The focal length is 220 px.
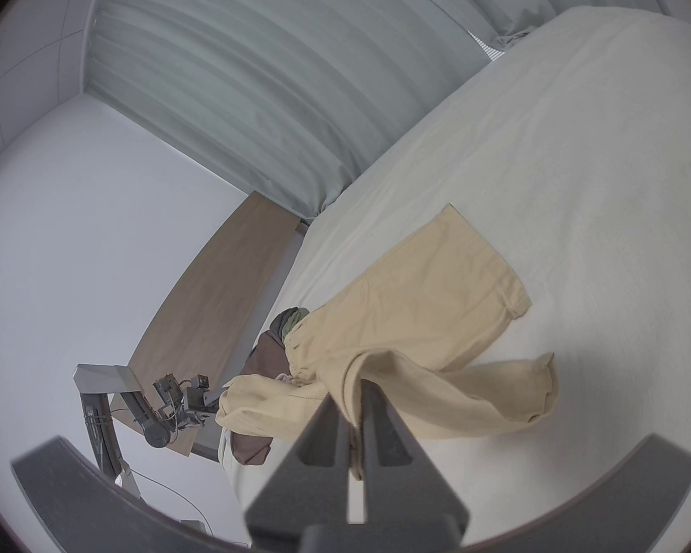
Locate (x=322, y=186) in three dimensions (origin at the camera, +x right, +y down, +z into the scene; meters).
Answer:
(-0.145, -0.562, 1.285)

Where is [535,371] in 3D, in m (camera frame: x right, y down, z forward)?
(0.148, 0.076, 0.125)

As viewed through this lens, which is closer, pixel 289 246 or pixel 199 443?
pixel 199 443

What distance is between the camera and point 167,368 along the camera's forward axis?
74.1cm

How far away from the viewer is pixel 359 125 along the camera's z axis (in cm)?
95.2

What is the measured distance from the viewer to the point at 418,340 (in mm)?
247

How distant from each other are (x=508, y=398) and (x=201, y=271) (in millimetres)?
1239

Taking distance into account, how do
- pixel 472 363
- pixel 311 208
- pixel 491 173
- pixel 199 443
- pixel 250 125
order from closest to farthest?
1. pixel 472 363
2. pixel 491 173
3. pixel 199 443
4. pixel 250 125
5. pixel 311 208

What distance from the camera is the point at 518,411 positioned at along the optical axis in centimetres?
11.8

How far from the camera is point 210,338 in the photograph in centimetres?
90.1

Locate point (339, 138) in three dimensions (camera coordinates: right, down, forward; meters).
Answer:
(-0.041, -0.756, 1.057)

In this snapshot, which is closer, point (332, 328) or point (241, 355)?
point (332, 328)

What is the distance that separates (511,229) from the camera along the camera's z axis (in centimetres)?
21.3

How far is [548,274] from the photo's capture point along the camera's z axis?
155 mm

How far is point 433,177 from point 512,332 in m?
0.396

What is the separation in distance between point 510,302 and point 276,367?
53.6cm

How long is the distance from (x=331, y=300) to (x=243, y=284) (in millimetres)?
786

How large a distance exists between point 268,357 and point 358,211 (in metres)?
0.570

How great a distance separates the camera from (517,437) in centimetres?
11.2

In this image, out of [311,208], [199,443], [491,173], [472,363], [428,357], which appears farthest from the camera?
[311,208]

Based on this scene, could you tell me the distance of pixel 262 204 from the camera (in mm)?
1366

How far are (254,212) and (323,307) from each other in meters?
1.085

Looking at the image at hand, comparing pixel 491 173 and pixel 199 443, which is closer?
pixel 491 173
